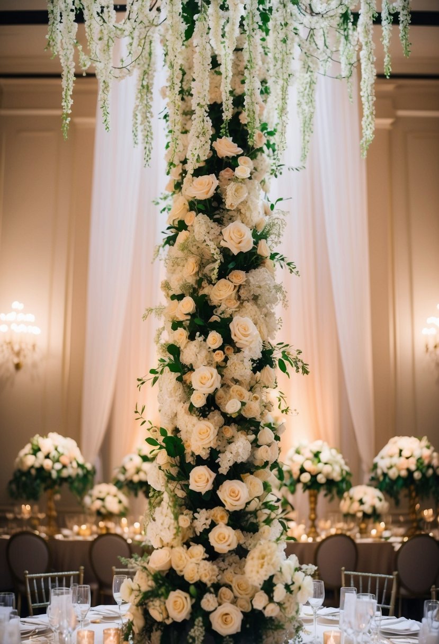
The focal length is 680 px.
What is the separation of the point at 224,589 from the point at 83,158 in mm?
5904

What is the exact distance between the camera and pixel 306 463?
594 centimetres

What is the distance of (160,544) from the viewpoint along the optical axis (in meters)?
2.41

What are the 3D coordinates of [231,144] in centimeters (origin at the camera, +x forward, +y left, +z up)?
(261, -4, 68)

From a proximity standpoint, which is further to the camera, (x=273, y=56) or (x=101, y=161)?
(x=101, y=161)

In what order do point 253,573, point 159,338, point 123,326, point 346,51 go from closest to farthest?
point 253,573 < point 159,338 < point 346,51 < point 123,326

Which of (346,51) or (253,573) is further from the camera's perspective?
(346,51)

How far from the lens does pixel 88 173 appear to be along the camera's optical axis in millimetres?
7332

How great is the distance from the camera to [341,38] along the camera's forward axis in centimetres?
364

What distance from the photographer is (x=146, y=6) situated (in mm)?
3105

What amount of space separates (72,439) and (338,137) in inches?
163

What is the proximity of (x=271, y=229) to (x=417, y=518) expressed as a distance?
416 centimetres

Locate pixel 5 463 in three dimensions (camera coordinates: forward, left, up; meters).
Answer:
(6.83, 2.14, -1.42)

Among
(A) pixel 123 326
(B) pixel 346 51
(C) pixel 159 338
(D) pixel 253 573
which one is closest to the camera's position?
(D) pixel 253 573

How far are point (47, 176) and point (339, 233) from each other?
3161mm

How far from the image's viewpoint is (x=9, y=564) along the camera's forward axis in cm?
532

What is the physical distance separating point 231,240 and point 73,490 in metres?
4.12

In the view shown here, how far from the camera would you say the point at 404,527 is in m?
6.60

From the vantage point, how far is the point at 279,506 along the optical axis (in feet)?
8.39

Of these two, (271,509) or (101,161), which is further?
(101,161)

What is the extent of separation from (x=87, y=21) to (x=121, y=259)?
3830 mm

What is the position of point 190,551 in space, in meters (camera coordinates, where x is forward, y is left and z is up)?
(2.34, 0.10, -0.78)

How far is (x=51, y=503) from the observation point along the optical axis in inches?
239
